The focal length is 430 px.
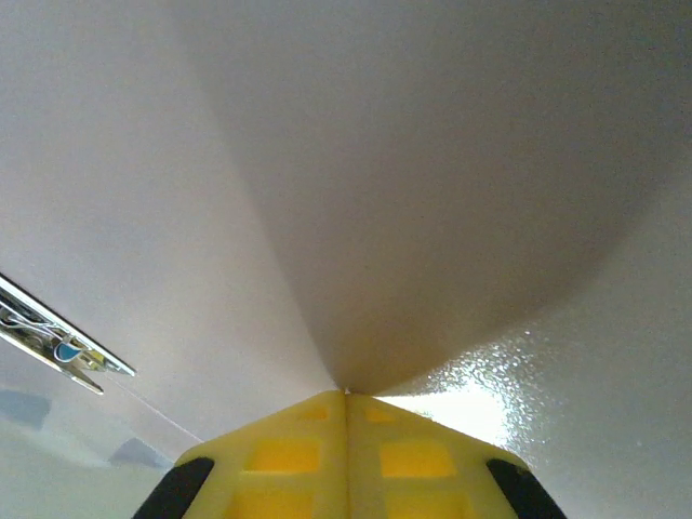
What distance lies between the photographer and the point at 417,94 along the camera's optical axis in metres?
0.042

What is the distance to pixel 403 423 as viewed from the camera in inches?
2.95

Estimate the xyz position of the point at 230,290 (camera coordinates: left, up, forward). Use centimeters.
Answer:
(2.3, -0.6, 8.6)

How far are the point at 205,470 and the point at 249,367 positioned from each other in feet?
0.177

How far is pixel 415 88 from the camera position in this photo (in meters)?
0.042

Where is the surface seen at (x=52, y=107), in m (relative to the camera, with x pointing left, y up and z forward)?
(0.045, 0.023, 0.064)

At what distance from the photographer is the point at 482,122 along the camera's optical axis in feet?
0.138

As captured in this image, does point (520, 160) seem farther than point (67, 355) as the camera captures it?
No

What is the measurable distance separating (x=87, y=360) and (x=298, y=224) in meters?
0.164

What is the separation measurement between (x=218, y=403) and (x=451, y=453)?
11.2 cm

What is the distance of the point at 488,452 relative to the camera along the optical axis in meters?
0.065

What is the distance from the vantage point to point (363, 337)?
0.079m

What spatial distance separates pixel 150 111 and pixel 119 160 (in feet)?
0.050

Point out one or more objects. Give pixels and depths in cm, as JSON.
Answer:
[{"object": "pinkish folder", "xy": [162, 162], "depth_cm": 6.4}]

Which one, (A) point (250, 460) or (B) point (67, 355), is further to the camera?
(B) point (67, 355)

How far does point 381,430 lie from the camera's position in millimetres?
73

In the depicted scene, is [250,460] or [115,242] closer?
[250,460]

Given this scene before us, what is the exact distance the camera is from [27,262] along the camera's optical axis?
4.80 inches
